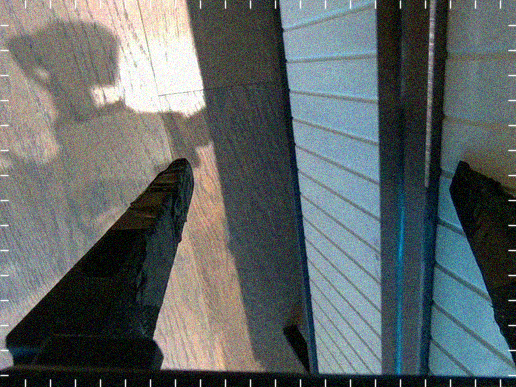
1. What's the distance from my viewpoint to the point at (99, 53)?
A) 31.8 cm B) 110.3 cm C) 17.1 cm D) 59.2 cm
A) 31.8 cm
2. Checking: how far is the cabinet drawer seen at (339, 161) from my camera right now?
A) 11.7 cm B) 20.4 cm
B) 20.4 cm
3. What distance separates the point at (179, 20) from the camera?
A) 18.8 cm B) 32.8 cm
B) 32.8 cm
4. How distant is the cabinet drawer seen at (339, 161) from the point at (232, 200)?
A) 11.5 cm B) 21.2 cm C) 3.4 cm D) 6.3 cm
B) 21.2 cm
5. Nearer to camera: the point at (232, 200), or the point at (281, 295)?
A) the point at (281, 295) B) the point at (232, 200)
B) the point at (232, 200)
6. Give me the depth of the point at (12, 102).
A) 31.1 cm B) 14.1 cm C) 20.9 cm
A) 31.1 cm
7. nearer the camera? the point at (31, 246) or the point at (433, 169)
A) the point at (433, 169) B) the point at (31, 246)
A) the point at (433, 169)
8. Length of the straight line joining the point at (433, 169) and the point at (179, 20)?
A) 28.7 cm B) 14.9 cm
A) 28.7 cm
